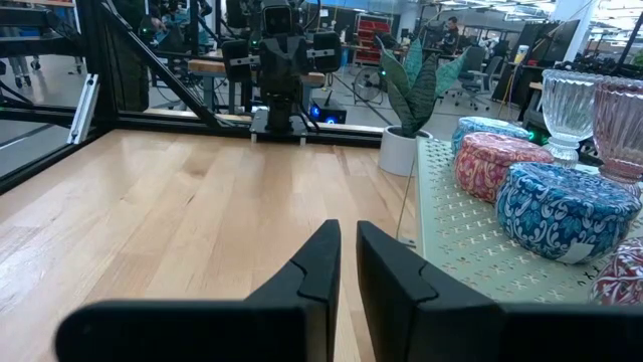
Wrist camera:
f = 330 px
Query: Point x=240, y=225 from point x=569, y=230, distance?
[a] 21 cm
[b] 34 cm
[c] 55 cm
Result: [b]
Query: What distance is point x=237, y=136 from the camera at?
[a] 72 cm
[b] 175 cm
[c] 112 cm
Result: [a]
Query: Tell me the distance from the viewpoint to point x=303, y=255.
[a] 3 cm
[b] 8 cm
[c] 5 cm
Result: [b]
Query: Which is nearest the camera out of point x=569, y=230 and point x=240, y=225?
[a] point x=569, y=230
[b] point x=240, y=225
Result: [a]
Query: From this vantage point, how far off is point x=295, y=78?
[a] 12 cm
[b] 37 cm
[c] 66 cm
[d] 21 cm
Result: [c]
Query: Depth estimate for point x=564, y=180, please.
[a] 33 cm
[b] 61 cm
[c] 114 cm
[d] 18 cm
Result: [d]
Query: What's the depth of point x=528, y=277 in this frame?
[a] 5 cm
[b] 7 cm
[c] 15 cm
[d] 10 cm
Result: [c]
